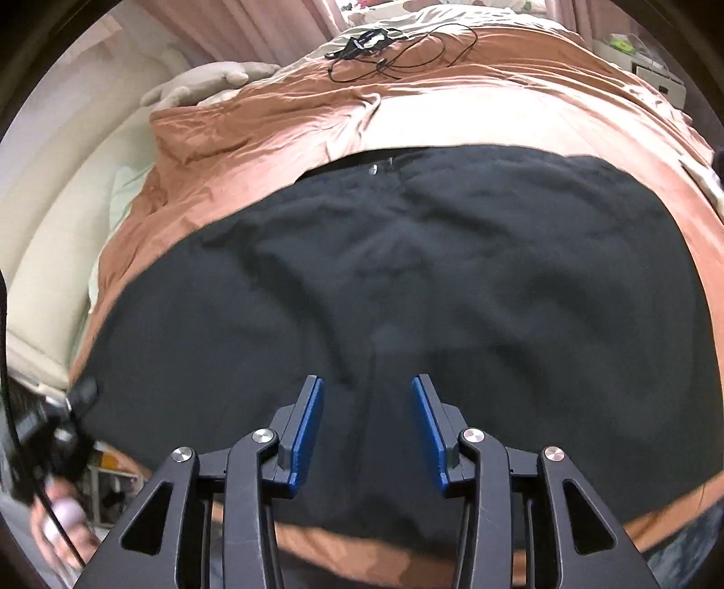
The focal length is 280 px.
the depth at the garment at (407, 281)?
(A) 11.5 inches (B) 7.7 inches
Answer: B
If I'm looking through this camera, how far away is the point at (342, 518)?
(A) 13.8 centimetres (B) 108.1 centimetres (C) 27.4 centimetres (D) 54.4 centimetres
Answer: A
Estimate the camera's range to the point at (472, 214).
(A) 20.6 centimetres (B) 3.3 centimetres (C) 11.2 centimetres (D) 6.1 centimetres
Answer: A
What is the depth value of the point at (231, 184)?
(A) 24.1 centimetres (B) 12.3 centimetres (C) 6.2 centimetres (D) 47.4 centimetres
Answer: D
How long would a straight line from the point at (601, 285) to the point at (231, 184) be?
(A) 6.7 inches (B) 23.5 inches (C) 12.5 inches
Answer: B
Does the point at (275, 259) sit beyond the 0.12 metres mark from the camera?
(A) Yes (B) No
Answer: A
